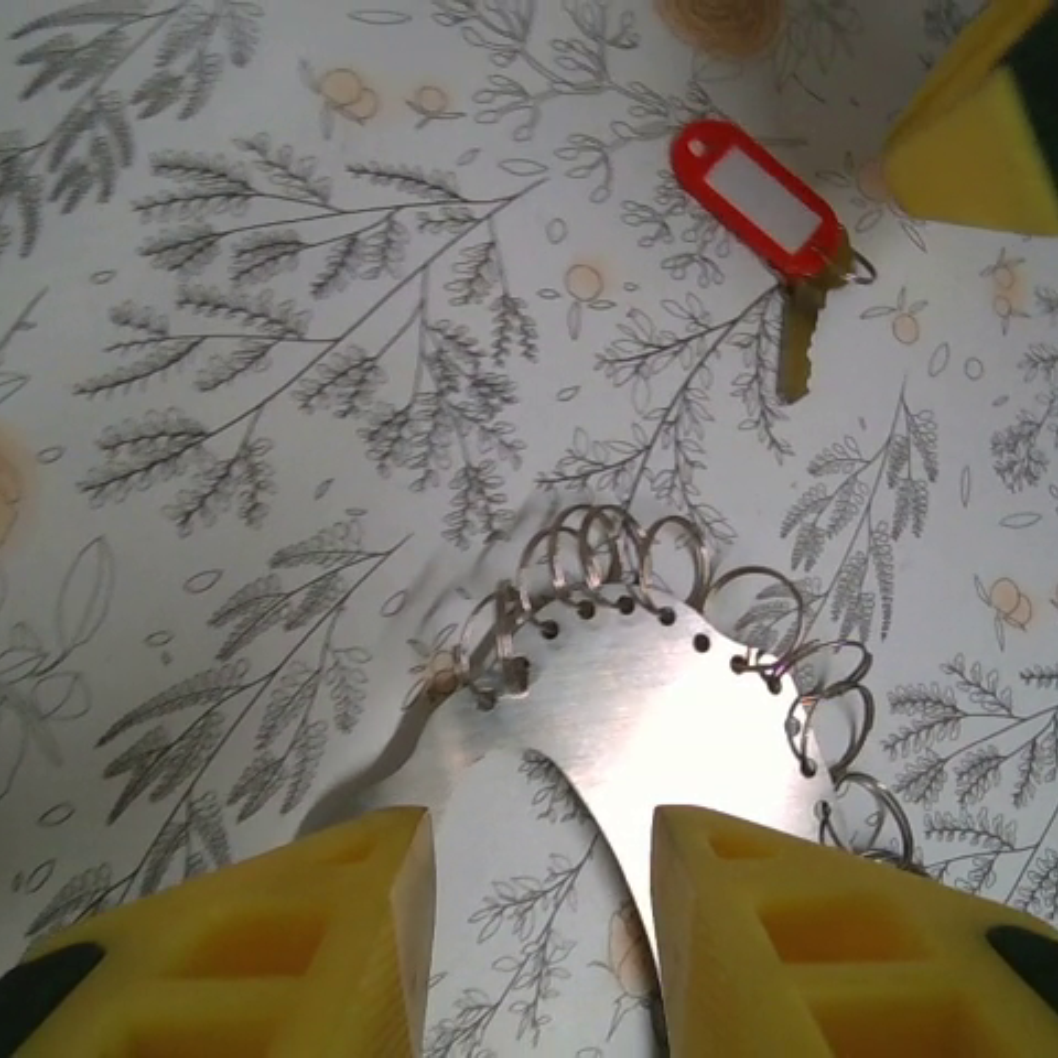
Determine the length of the red tag. Use cm. Round it. Format: JSON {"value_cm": 5}
